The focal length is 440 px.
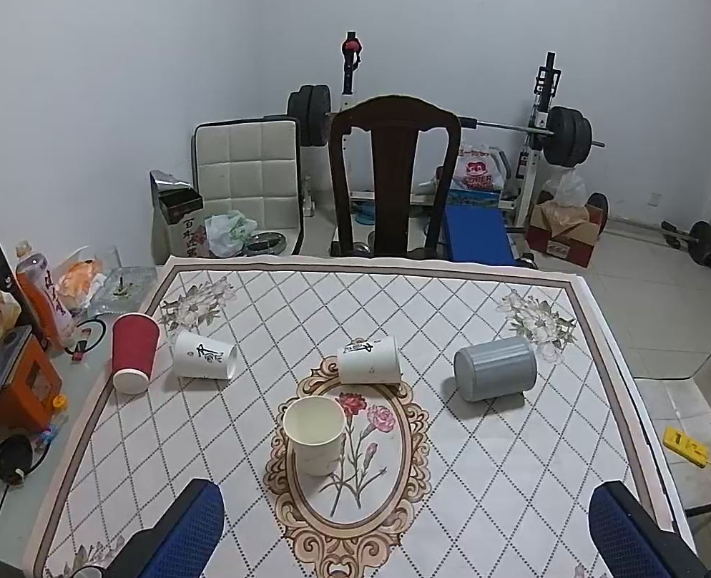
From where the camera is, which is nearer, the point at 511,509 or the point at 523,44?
the point at 511,509

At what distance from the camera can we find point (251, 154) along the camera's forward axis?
1.548 m

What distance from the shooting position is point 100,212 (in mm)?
1024

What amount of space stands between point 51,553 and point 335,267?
0.728 metres

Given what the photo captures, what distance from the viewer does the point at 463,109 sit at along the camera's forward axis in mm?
2299

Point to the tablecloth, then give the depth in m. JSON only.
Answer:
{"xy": [481, 551], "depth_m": 0.430}

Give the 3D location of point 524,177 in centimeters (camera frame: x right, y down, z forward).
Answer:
(92.6, -65.5, 229.7)

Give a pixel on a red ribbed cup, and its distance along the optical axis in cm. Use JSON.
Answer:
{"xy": [134, 342], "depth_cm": 64.1}

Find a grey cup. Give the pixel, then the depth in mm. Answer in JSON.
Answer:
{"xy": [495, 370], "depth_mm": 577}

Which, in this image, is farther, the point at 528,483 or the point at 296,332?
the point at 296,332

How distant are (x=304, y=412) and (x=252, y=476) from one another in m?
0.123

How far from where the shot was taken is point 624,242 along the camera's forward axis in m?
2.540

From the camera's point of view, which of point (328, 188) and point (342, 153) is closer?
point (342, 153)

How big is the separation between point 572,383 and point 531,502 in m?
0.241

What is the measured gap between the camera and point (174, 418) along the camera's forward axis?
23.62 inches

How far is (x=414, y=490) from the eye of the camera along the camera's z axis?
505mm

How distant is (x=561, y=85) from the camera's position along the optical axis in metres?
2.139

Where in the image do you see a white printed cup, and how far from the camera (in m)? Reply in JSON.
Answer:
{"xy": [370, 360], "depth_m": 0.615}

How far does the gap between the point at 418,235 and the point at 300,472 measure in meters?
1.781

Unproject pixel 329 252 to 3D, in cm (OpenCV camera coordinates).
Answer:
(-13.7, -19.3, 229.3)

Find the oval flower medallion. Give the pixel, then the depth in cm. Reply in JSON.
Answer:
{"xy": [348, 469], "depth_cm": 53.3}

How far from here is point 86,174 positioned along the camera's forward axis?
0.937m
